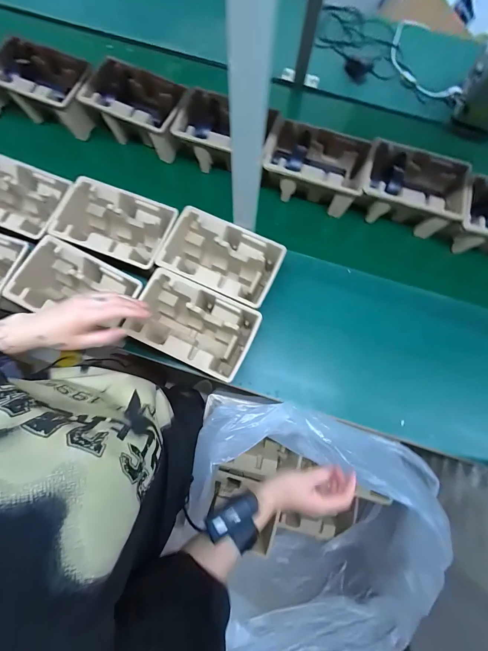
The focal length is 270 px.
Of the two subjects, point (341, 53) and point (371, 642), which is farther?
point (341, 53)

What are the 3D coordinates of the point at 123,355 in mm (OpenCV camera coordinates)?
(-262, 66, 581)

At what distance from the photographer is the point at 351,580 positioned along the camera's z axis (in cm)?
64.1

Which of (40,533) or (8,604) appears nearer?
(8,604)

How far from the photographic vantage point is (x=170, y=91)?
2.070 ft

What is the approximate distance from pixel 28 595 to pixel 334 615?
69.9 cm

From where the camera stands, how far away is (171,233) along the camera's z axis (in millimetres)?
527

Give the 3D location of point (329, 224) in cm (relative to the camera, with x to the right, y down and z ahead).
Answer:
(22.1, -26.2, 69.4)

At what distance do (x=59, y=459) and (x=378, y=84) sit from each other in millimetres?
1121

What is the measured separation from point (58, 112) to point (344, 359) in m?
0.91

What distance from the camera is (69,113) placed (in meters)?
0.65

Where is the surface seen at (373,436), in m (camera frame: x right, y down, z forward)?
(0.264, 0.227, 0.549)

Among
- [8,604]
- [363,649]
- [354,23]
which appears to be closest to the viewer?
[8,604]

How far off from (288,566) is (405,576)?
0.949 feet

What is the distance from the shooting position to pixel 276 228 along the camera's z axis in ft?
2.25

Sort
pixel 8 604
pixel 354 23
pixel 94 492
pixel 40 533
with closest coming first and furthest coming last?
1. pixel 8 604
2. pixel 40 533
3. pixel 94 492
4. pixel 354 23

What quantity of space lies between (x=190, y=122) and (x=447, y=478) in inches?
38.62

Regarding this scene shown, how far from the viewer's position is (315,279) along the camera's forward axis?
0.64 m

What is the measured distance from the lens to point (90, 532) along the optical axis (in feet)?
0.59

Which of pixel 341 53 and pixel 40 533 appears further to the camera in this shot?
pixel 341 53

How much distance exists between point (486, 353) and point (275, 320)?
458mm

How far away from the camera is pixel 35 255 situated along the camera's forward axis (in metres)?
0.53

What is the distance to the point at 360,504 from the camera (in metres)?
0.68
